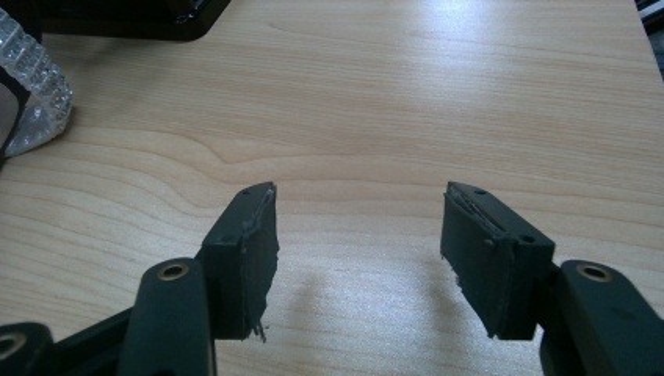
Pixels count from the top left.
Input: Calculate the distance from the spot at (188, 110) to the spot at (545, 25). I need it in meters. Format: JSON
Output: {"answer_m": 0.206}
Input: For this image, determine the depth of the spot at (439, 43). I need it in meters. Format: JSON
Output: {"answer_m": 0.194}
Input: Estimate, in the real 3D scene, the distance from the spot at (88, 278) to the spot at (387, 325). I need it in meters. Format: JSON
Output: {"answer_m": 0.123}
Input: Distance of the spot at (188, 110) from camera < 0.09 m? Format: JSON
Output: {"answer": false}
